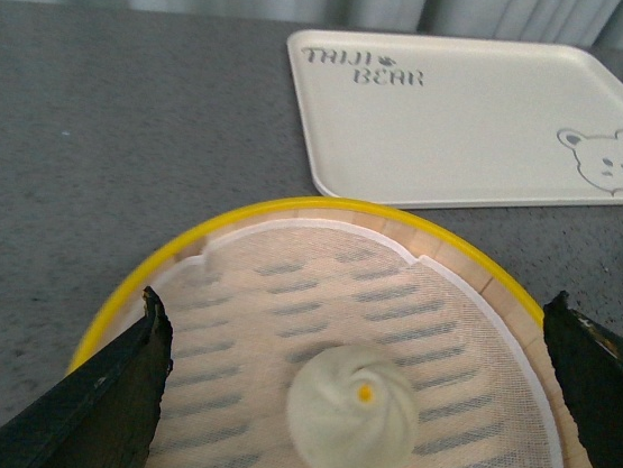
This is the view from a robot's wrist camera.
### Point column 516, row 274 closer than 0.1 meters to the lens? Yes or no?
no

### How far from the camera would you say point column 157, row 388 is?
0.092 meters

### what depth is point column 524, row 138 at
0.446 meters

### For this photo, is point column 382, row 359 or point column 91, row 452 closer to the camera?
point column 91, row 452

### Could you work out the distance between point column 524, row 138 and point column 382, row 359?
0.340 meters

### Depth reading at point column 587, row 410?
0.085 meters

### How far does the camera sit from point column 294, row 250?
0.263 meters

